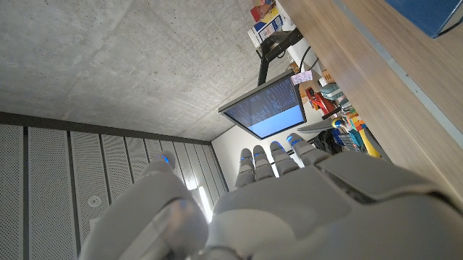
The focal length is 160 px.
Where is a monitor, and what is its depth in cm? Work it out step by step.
Position in the image: (265, 111)
Opposite edges: (239, 126), (299, 94)
Size in pixels = √((299 − 239)² + (126 − 94)²) = 68 px
Real size ≈ 36.2 cm
Distance from the camera = focal length × real size / size in pixels = 160 × 36.2 / 68 = 85.2 cm
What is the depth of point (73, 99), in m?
1.107
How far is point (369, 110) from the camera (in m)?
0.406
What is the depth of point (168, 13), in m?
0.898
